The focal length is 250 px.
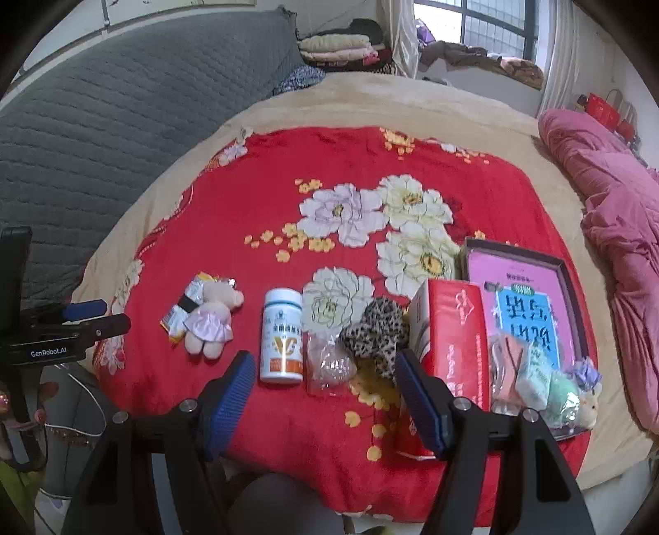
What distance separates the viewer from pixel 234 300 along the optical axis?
0.320 meters

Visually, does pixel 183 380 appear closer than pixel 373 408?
No

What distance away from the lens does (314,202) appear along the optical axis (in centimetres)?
46.0

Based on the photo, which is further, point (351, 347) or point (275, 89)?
point (275, 89)

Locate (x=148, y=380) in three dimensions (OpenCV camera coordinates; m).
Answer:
(-0.261, 0.136, 0.283)

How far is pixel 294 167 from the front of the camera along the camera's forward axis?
531mm

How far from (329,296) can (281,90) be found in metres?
1.285

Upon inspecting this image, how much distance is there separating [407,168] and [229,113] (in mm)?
830

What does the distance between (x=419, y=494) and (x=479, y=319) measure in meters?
0.204

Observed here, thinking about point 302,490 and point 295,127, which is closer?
point 302,490

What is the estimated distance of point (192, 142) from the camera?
27.86 inches

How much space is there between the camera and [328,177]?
50.0 centimetres

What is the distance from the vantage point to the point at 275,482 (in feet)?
0.733

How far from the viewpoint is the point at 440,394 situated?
84 millimetres

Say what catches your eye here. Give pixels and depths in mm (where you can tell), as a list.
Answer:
- white pill bottle (282, 336): 274 mm
- red carton (453, 342): 211 mm
- grey padded headboard (103, 123)
- clear plastic packet (330, 364)
- pink quilt (618, 230)
- leopard-print scrunchie (377, 331): 259 mm

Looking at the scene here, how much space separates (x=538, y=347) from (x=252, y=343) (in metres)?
0.367

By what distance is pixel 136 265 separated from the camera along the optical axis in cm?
38.9

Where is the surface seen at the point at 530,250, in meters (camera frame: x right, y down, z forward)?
(0.350, -0.065, 0.328)
